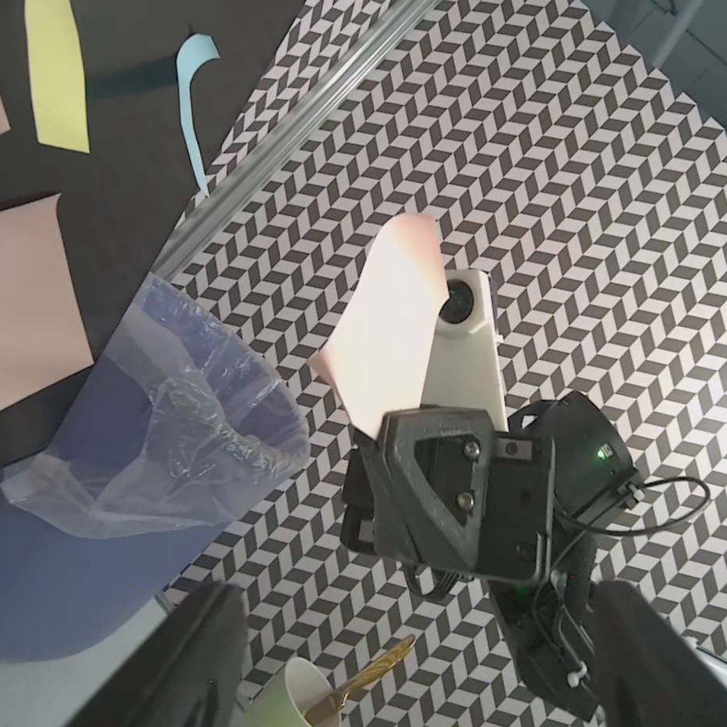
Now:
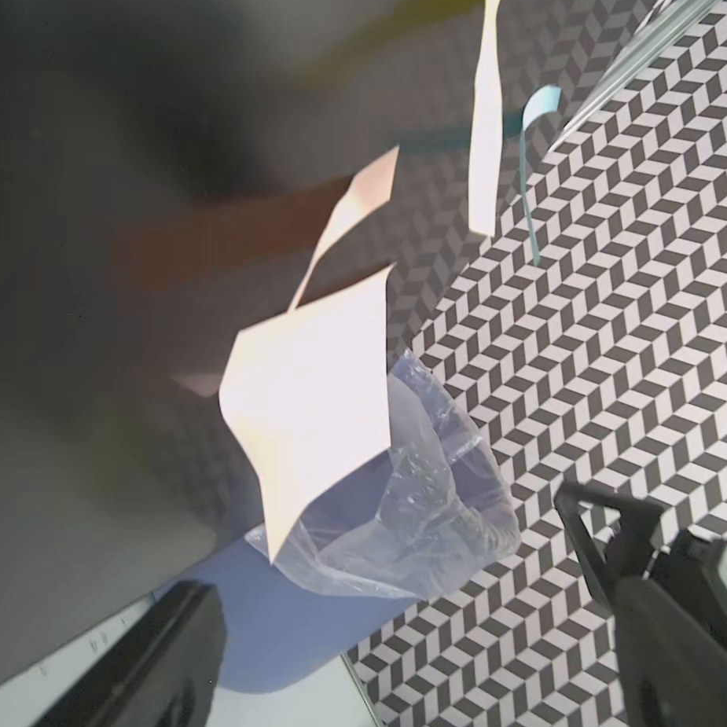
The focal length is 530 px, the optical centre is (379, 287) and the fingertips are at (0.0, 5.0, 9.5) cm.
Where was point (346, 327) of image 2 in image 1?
[11, 252]
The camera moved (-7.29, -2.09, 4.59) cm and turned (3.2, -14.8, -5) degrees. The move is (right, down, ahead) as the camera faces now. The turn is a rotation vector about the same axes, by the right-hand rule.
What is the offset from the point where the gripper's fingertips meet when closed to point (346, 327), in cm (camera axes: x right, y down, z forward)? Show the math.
Match in image 1: (11, 252)
Lens distortion: small
Corrected for the turn = (11, 252) rotated by (-3.2, 14.8, 5) degrees = (190, 262)
Disparity in x = 190 − 346 = -156 px
Pixels from centre = 190 − 379 = -189 px
Depth = (focal length × move right − pixels from centre × move ahead) ÷ disparity = (530 × (-7.29) − (-189) × 4.59) ÷ (-156) = (-3863.7 − (-867.51)) ÷ (-156) = -2996.19 ÷ (-156) = 19.2 cm
Right of the camera = (x − centre x) × depth ÷ focal length = (346 − 379) × 19.2 ÷ 530 = -1.2 cm
Down from the camera = (y − centre y) × depth ÷ focal length = (327 − 287) × 19.2 ÷ 530 = 1.4 cm
Offset = (right, down, depth) − fingertips = (-1.2, 1.4, 19.2) − (0.0, 5.0, 9.5) = (-1.2, -3.6, 9.7) cm
Between the fingers? no
